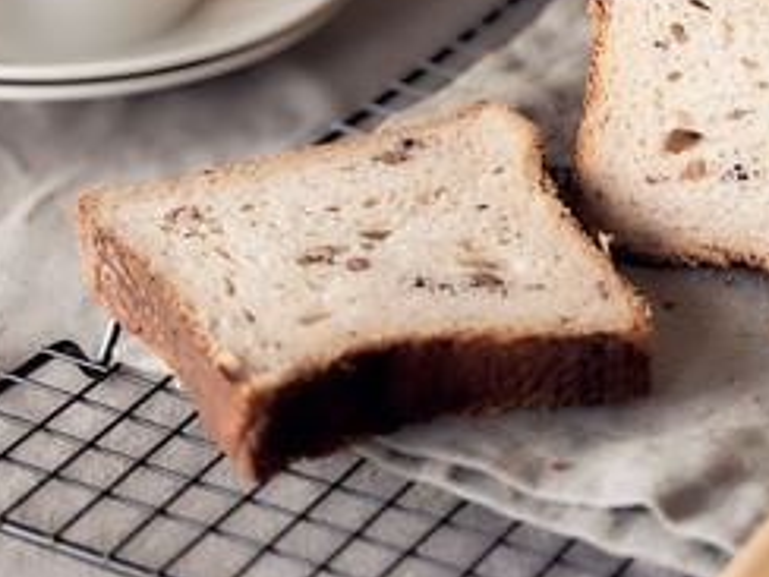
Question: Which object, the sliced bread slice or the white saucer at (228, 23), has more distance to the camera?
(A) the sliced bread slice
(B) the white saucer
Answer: (B)

